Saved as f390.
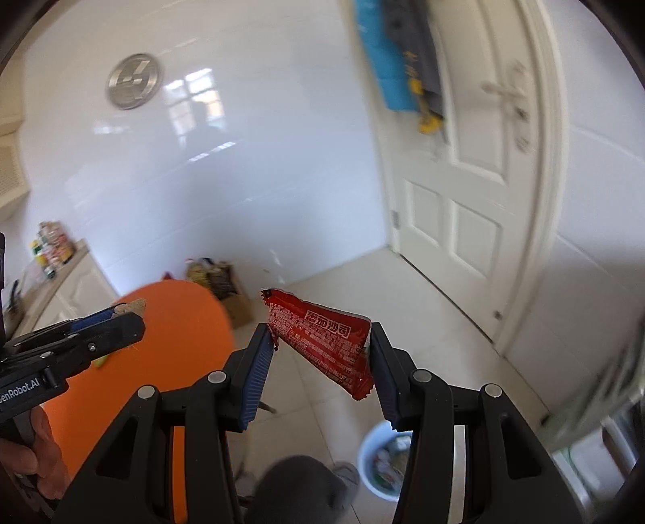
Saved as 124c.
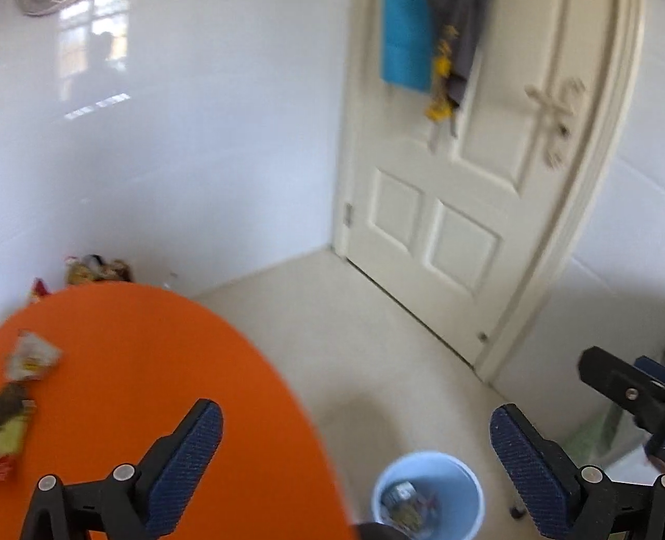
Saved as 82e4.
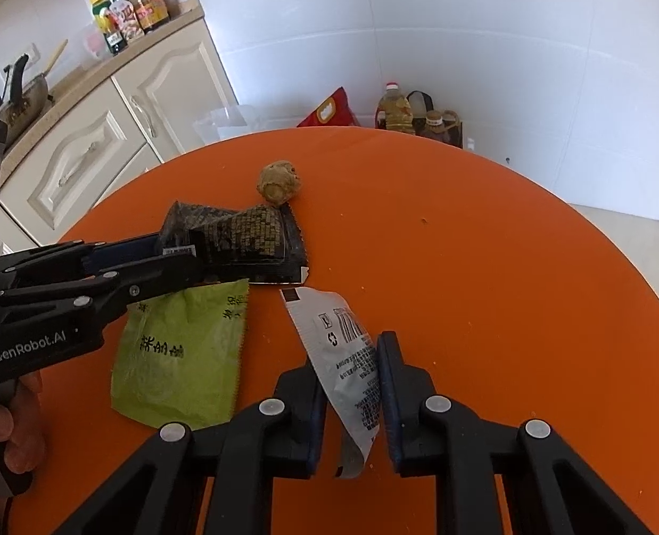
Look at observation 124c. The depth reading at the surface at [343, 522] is 18.3 cm.
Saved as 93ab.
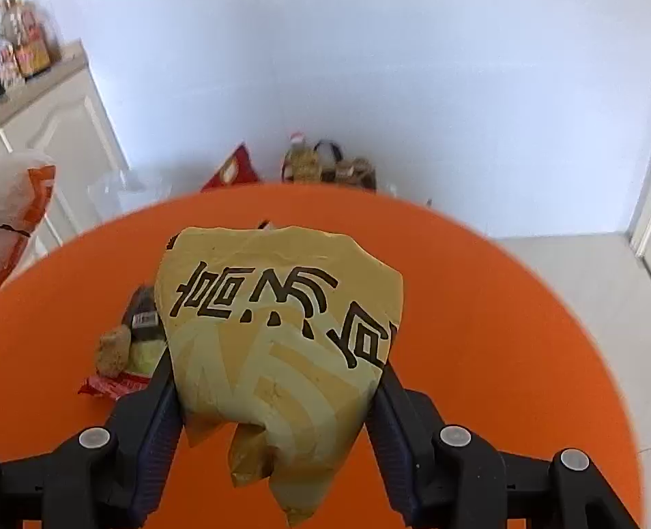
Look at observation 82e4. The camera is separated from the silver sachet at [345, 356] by 9.9 cm.
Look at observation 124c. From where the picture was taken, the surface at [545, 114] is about 66.9 cm away.
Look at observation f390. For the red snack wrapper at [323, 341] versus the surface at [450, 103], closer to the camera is the red snack wrapper at [323, 341].
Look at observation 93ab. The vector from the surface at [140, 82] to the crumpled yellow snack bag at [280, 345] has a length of 125.5 cm.
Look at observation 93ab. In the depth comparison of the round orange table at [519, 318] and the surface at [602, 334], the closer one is the round orange table at [519, 318].
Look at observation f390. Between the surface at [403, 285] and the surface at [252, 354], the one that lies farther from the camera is the surface at [403, 285].
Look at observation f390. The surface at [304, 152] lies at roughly 120.0 cm from the camera.
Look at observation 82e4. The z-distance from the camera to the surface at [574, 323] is 11.4 cm.
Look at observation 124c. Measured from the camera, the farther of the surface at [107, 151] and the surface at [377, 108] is the surface at [377, 108].
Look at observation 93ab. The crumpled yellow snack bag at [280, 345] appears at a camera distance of 9.3 cm.
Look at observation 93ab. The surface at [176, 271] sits 11.0 cm from the camera.
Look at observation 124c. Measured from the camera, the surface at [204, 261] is 117.5 cm away.
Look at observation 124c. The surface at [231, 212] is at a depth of 113.3 cm.
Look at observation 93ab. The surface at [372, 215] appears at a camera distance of 36.2 cm.
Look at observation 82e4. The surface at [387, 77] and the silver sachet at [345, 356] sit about 99.9 cm from each other.
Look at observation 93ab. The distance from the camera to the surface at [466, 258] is 31.3 cm.
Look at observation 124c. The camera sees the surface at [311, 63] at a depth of 96.8 cm.
